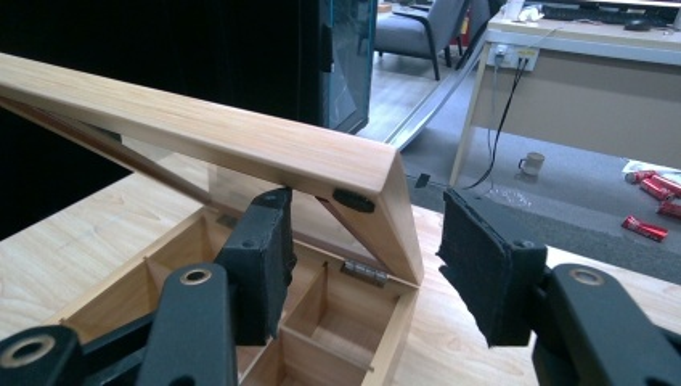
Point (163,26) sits 1.1 m from the camera.
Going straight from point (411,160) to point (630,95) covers 1.0 m.
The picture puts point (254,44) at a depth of 1.3 m.
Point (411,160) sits 1.9 m from the camera.
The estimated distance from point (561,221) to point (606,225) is 0.2 m.
